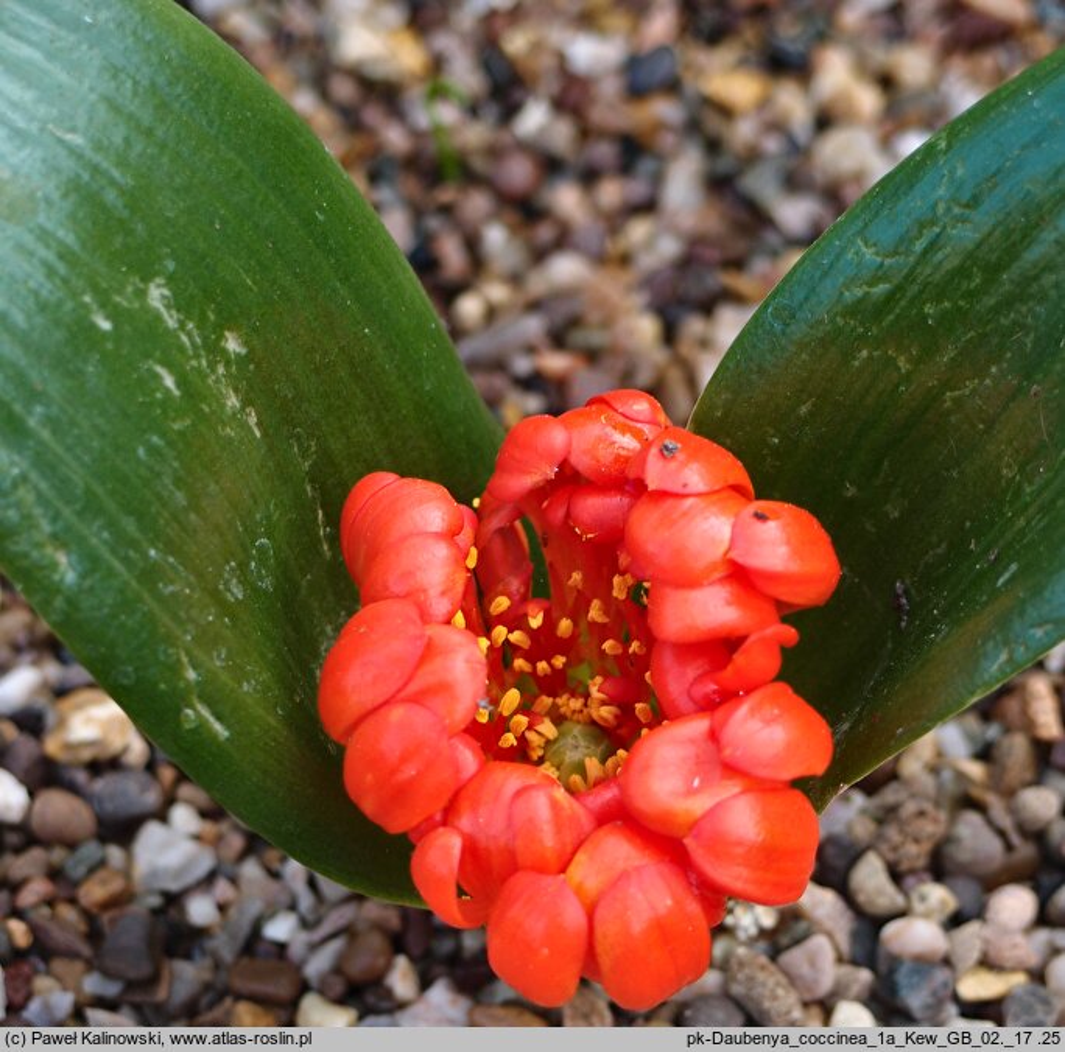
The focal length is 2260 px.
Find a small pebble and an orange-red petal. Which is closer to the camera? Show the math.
Small pebble: pixel (763, 990), depth ≈ 23.8 cm
Orange-red petal: pixel (369, 663), depth ≈ 17.9 cm
Comparison: 17.9 < 23.8
Closer to the camera: orange-red petal
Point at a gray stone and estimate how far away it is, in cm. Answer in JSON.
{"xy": [168, 859], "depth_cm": 24.9}
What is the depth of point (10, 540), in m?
0.176
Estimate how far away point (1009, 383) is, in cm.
19.2
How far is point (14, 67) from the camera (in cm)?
18.2
